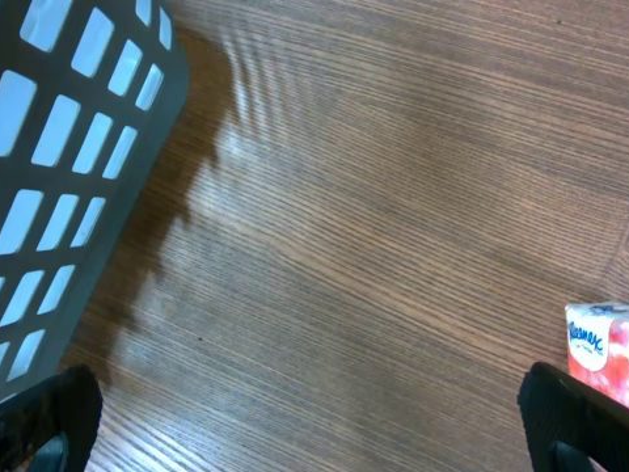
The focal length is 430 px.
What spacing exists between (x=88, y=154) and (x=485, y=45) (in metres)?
0.20

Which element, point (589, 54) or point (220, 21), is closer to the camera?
point (589, 54)

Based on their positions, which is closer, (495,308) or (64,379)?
(64,379)

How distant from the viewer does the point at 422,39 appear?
0.760 feet

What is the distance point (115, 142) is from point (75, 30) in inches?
2.29

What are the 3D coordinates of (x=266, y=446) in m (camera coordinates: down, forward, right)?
(0.118, 0.238, -0.027)

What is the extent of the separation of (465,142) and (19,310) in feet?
0.74

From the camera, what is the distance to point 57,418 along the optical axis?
8.0 centimetres

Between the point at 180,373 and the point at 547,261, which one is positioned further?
the point at 180,373

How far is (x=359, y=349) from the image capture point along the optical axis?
0.760ft

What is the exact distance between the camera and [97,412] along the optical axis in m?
0.10

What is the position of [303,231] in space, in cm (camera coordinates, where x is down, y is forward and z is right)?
(-0.3, 23.9, -0.6)

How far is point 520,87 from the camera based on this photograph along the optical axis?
0.22 m

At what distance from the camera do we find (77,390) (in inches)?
3.41

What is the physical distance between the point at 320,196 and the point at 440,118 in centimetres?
7.7

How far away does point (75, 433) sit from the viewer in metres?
0.09

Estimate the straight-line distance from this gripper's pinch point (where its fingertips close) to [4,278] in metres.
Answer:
0.14

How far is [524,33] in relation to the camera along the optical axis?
22.3 centimetres

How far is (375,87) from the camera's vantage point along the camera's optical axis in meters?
0.23

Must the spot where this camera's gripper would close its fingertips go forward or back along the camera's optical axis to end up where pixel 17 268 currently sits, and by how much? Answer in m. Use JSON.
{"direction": "forward", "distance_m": 0.070}

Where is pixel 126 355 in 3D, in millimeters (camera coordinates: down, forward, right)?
(72, 253, -113)

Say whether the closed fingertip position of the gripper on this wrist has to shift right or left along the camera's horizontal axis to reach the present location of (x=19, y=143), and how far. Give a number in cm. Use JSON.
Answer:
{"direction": "left", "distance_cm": 9.6}

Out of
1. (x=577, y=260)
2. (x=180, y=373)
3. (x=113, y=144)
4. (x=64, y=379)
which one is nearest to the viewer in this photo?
(x=64, y=379)

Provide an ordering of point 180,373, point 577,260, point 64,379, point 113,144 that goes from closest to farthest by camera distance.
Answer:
point 64,379 → point 113,144 → point 577,260 → point 180,373

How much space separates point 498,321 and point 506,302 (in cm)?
1.1

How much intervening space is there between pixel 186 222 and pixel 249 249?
4.2 cm

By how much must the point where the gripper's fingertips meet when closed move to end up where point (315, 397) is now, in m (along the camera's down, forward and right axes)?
(0.055, 0.139, 0.002)
